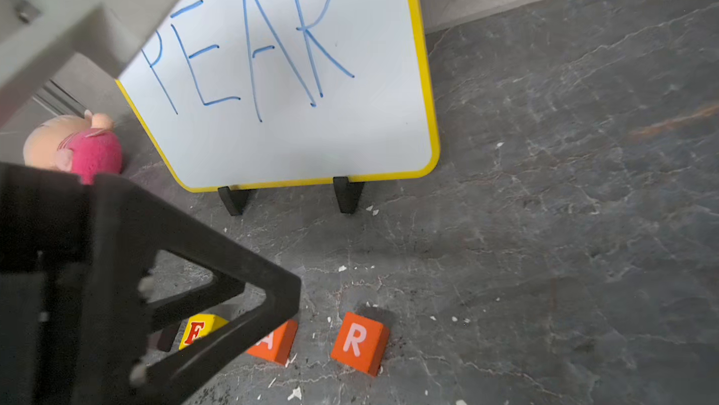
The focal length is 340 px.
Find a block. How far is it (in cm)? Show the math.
Location: (365, 334)
Edge pixels: (338, 335), (383, 352)
Span in pixels = √((383 − 338)² + (352 − 335)²) = 48 px
Physical span ≈ 3.1 cm
Depth = focal length × physical span ÷ span in pixels = 340 × 3.1 ÷ 48 = 22.0 cm
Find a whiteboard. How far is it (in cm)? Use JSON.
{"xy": [267, 98], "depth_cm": 26.8}
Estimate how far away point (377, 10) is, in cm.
20.0
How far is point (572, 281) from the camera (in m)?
0.19
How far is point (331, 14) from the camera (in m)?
0.21
